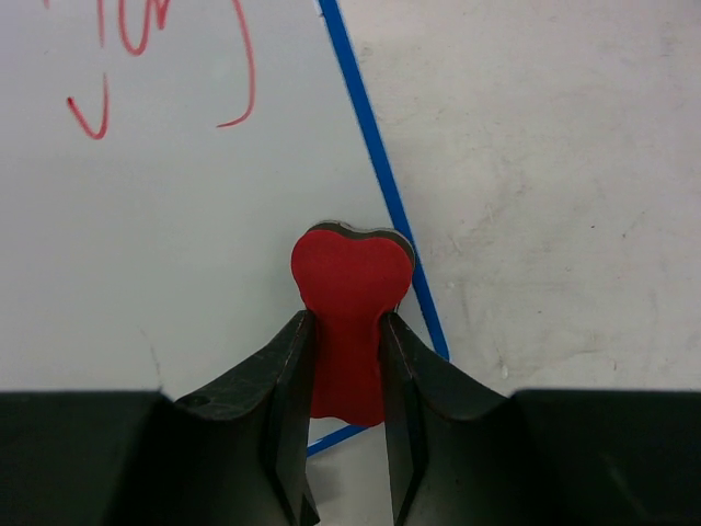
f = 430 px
Of pixel [438, 77] and the scribbles at [137, 53], which has the smaller depth?
Answer:
scribbles at [137, 53]
What is the depth value of the eraser at [351, 269]? (in centimetres)
Answer:
13.4
Estimate the camera's range to pixel [171, 373]. (in centimetres)
Answer:
15.4
Measure the scribbles at [137, 53] to the eraser at [351, 269], straight line. (in centimetres)
Answer:
8.6
Which is closer: pixel [538, 267], pixel [139, 279]?
Answer:
pixel [139, 279]
Depth-wise, pixel [133, 35] or pixel [460, 250]: which comes first?
Answer:
pixel [133, 35]
From this vantage point, how far off is pixel [298, 424]? (in centimetres)
Answer:
9.9
